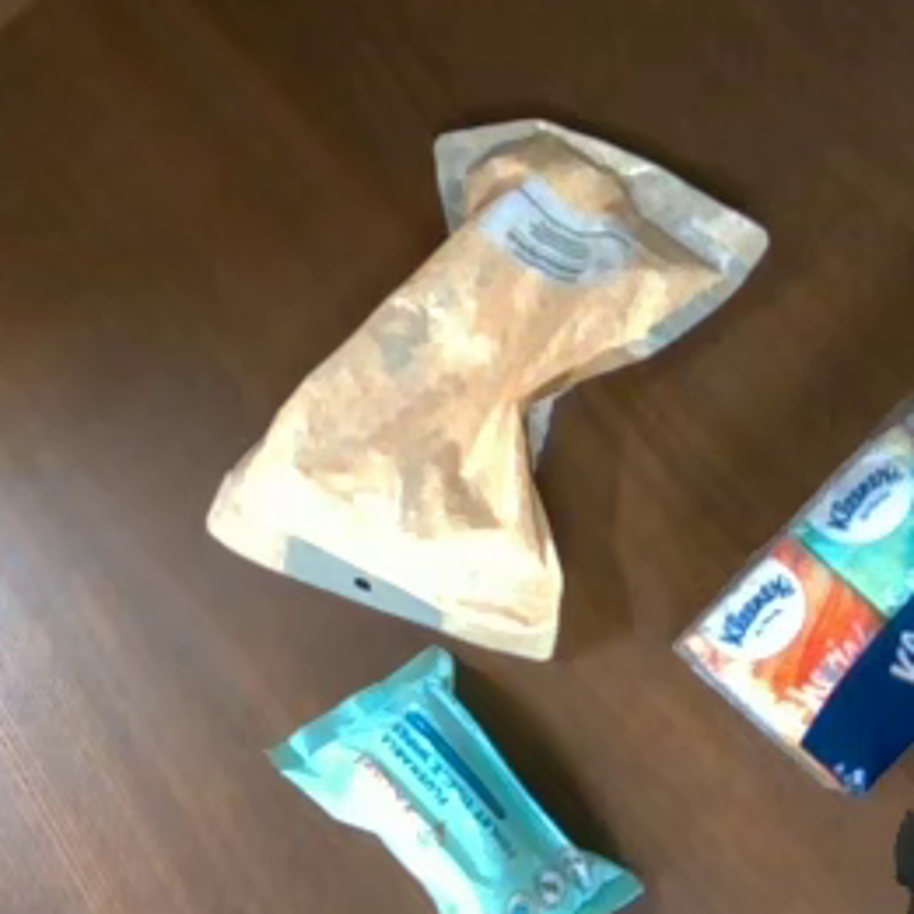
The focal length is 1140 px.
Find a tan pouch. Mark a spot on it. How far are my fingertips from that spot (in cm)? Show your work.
Where the fingertips would meet: pixel (345, 819), depth ≈ 9.5 cm
Tan pouch: pixel (372, 502), depth ≈ 44.8 cm
Forward = object depth - fingertip depth = 44.8 - 9.5 = 35.3 cm
Right of the fingertips ≈ 0.7 cm
Down from the fingertips ≈ 0.0 cm
Distance = √(forward² + right² + down²) = √(35.3² + 0.7² + 0.0²) = 35.3 cm
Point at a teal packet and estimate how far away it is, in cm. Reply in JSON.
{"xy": [390, 761], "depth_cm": 40.9}
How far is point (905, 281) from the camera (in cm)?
44.7
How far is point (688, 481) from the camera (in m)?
0.447
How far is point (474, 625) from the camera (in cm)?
44.3
